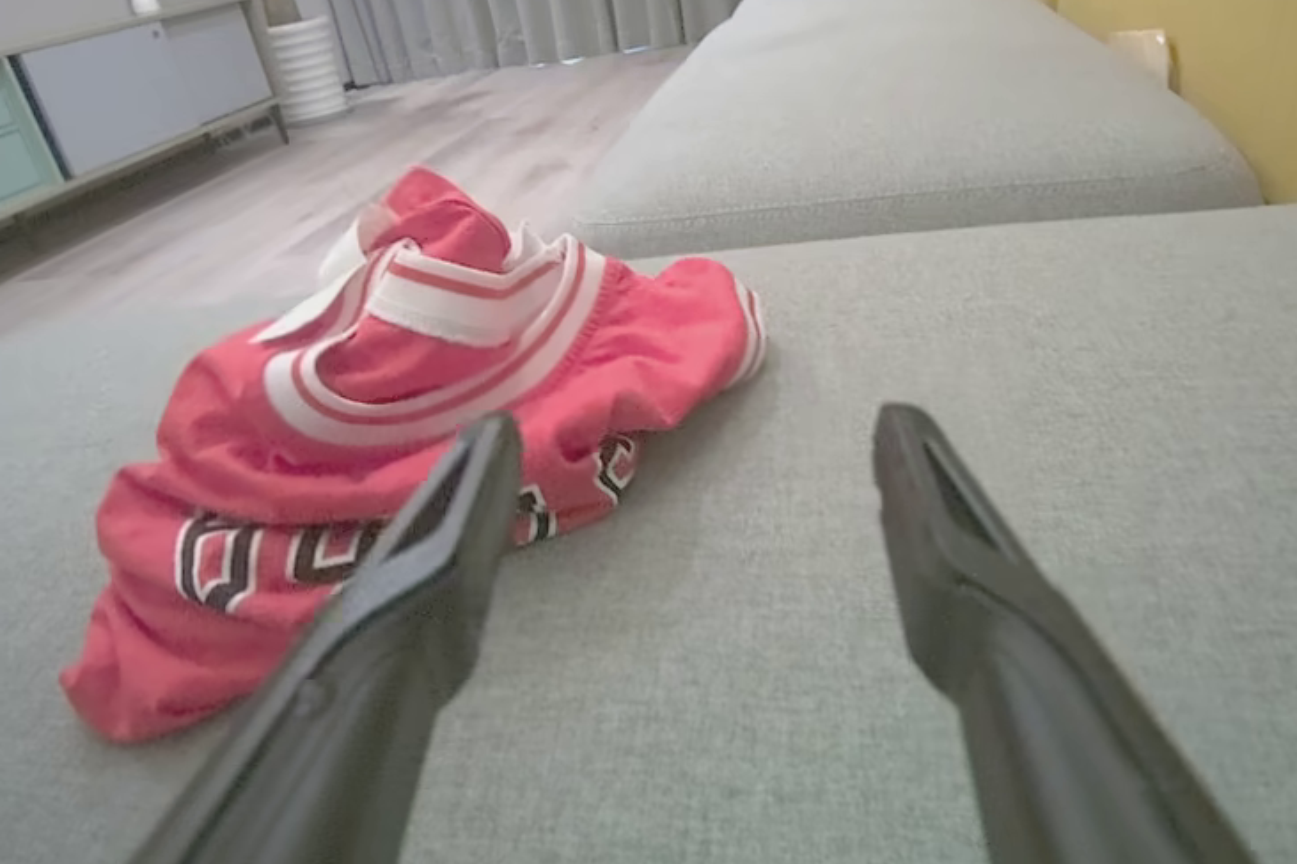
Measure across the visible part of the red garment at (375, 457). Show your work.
True size ≈ 21.3 cm
Opposite edges: (80, 714), (605, 258)
Size in pixels = sqrt((605 - 80)^2 + (714 - 258)^2) = 695 px
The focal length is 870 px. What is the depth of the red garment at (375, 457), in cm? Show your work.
Distance = focal length * true size / size in pixels = 870 * 21.3 / 695 = 26.7 cm
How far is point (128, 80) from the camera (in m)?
2.48
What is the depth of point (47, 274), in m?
2.13
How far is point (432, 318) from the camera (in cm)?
25.0
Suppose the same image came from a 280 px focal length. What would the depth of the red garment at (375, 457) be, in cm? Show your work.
Distance = focal length * true size / size in pixels = 280 * 21.3 / 695 = 8.6 cm
